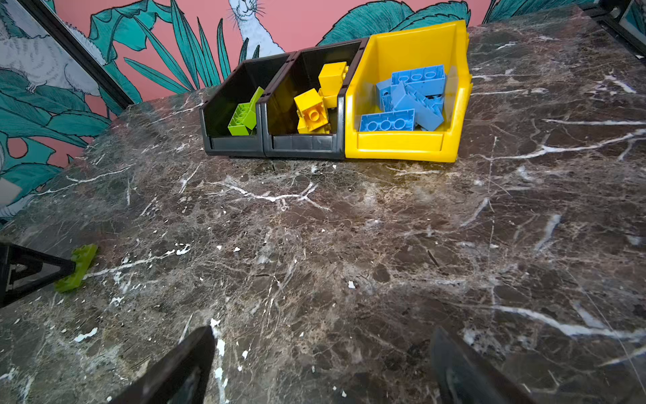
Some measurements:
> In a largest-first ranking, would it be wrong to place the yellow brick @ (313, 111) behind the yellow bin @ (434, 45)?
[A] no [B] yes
[A]
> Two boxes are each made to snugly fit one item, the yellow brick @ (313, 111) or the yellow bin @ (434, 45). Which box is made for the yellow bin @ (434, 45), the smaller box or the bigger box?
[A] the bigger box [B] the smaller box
[A]
